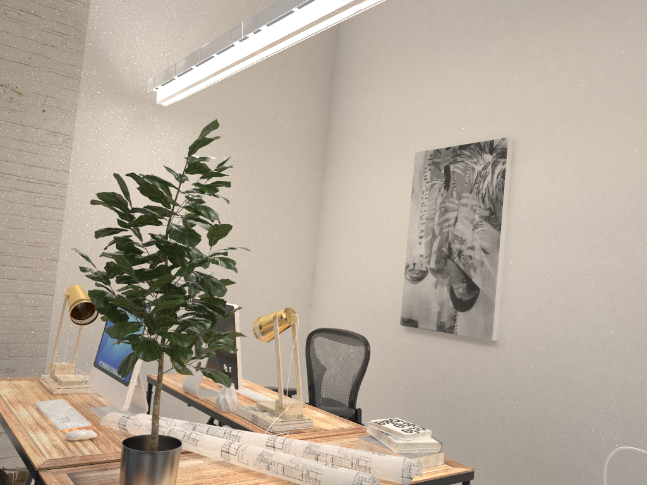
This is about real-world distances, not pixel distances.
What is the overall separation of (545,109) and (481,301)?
1147 mm

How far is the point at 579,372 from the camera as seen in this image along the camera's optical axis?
9.30ft

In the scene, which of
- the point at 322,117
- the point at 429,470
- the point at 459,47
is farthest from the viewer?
the point at 322,117

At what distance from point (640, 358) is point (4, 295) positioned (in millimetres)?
3427

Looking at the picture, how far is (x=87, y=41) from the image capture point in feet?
11.6

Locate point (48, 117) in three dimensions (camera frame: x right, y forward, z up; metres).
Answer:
(-1.68, 3.42, 0.82)

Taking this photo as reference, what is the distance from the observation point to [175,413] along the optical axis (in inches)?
155

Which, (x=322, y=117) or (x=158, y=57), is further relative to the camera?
(x=322, y=117)

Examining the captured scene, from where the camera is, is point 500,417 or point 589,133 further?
point 500,417

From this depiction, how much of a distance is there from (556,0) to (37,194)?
10.6 feet

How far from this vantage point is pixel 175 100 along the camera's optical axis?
3390 millimetres

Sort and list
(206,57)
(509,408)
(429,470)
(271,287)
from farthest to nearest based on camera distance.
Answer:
(271,287)
(509,408)
(206,57)
(429,470)

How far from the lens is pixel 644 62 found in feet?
9.03

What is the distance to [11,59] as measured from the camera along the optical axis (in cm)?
329

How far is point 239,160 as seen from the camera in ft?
13.9

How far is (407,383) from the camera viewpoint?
3.73 m

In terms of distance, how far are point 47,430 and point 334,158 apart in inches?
124

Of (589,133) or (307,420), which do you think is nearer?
(307,420)

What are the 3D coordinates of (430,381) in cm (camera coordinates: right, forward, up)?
(68, 358, -83)

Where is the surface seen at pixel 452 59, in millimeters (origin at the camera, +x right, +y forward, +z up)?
(861, 3734, 1277)

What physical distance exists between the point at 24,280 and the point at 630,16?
3646 millimetres

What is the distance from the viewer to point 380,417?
12.8 feet

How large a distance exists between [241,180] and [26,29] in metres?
1.66
